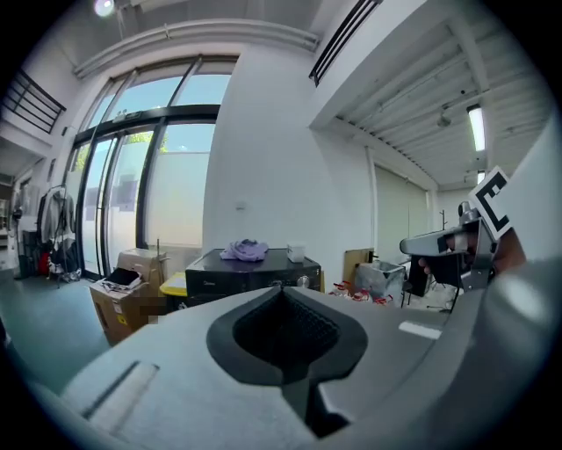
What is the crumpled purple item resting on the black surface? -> It appears to be a piece of purple fabric.
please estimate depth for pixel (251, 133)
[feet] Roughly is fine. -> Approx. 4 ft.
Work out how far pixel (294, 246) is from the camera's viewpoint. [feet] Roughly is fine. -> Approx. 2 ft.
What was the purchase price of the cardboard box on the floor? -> The photo cannot show its price.
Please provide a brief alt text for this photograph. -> A fisheye view from a gripper shows a bright, high-ceilinged room with tall windows and assorted household items.
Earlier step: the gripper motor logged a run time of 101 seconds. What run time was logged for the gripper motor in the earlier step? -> 101 seconds
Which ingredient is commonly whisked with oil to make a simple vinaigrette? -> Vinegar
